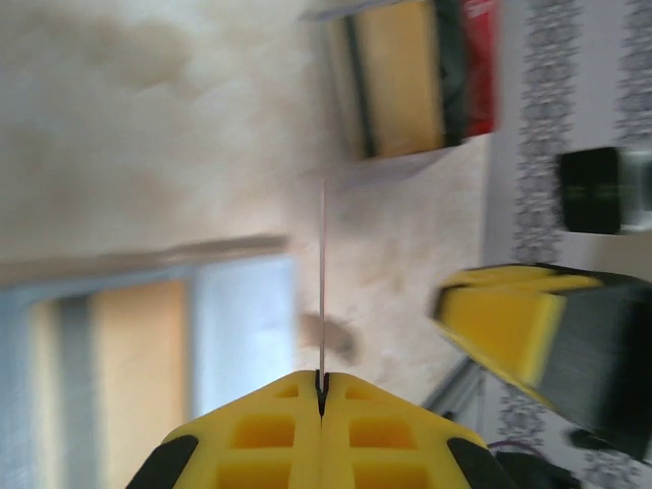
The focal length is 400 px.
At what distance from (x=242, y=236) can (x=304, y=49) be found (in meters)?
0.117

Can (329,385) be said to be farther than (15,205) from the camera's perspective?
No

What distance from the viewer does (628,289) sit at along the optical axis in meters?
0.153

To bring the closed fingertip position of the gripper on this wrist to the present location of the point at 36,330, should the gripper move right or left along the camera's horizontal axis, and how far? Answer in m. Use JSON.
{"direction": "left", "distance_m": 0.087}

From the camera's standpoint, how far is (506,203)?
0.695 m

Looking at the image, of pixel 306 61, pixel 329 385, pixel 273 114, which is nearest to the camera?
pixel 329 385

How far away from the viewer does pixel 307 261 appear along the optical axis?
249mm

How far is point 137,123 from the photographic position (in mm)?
151

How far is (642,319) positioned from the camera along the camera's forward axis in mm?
159

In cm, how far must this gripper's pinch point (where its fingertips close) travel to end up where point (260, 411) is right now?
2.6

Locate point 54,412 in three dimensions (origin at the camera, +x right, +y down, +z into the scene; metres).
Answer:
(-0.085, 0.053, 0.128)

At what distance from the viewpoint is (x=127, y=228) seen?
0.151 meters

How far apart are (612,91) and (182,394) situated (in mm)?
730

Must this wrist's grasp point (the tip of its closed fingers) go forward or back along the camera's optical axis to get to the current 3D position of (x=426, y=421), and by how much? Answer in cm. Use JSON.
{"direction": "back", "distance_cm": 2.6}

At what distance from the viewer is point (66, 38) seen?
0.421 ft

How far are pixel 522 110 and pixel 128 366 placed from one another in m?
0.725

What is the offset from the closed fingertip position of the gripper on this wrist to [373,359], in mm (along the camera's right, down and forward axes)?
(45, 60, 247)

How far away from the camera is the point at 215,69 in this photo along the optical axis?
0.179 meters

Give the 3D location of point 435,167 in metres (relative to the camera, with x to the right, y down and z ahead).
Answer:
(0.126, -0.087, 0.434)

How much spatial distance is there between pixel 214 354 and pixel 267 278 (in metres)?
0.046

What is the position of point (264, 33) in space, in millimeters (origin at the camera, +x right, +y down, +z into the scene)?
(-28, -109, 202)

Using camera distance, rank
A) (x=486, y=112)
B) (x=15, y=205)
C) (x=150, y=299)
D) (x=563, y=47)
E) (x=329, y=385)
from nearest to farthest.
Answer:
(x=329, y=385) < (x=15, y=205) < (x=150, y=299) < (x=486, y=112) < (x=563, y=47)

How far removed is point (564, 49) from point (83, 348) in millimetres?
774

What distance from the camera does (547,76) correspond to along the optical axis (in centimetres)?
65.0

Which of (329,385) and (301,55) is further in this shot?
(301,55)

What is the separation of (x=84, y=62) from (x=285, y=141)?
0.109 meters

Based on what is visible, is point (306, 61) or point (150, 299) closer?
point (150, 299)
